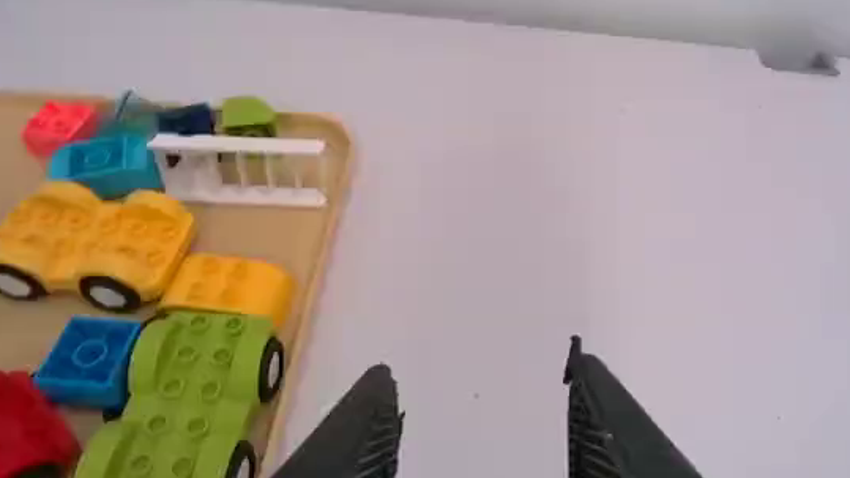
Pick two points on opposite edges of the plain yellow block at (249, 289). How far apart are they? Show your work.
True span ≈ 5.8 cm
Endpoints: (176, 277), (292, 297)
Apparent span = √((292 - 176)² + (297 - 277)²) = 118 px
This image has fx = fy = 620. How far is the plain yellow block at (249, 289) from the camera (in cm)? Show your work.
Depth = focal length × true span / apparent span = 620 × 5.8 / 118 = 30.5 cm
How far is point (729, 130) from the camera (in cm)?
46.3
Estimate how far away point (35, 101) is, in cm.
41.8
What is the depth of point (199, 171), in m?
0.358
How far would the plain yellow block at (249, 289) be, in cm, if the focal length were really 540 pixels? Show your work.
Depth = focal length × true span / apparent span = 540 × 5.8 / 118 = 26.5 cm
